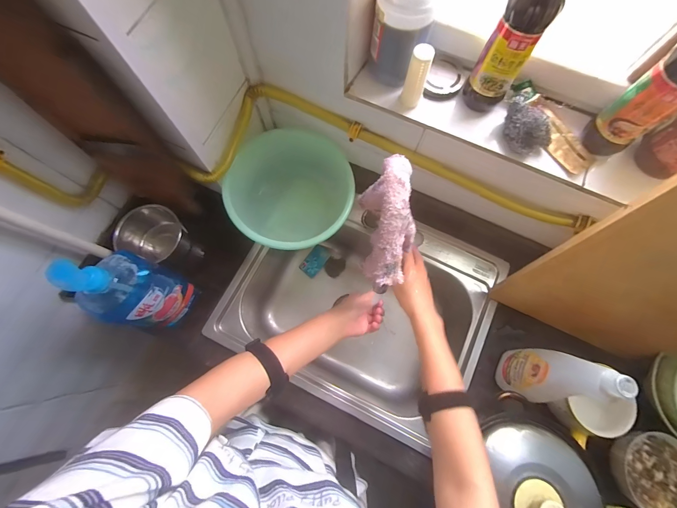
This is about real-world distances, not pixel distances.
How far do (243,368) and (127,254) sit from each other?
0.28 metres

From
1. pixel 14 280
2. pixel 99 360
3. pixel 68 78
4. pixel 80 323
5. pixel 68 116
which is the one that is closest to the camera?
pixel 68 78

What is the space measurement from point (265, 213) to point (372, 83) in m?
0.35

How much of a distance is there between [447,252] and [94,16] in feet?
2.22

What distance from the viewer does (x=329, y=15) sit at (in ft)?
1.71

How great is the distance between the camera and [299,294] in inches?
32.72

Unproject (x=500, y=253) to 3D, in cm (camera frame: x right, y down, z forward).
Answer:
(36.2, -0.2, 68.3)

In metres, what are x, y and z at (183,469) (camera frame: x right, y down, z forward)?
(-0.141, 0.197, 0.280)

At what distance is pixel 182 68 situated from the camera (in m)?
0.42

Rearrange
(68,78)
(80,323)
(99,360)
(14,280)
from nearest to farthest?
1. (68,78)
2. (14,280)
3. (80,323)
4. (99,360)

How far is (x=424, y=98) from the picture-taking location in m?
0.50

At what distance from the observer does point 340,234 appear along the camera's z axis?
2.994ft

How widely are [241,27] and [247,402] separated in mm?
547

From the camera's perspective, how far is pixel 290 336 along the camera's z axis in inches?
16.86

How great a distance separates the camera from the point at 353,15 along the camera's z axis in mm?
409

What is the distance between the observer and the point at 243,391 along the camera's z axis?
1.198 feet

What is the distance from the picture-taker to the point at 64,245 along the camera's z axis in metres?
0.58

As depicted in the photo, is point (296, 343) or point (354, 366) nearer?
point (296, 343)

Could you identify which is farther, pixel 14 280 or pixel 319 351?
pixel 14 280

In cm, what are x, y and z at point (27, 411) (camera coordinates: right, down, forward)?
(-65.5, 33.1, 64.4)

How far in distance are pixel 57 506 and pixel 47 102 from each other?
47.2 centimetres

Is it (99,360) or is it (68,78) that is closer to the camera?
(68,78)

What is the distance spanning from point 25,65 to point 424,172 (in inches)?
24.40
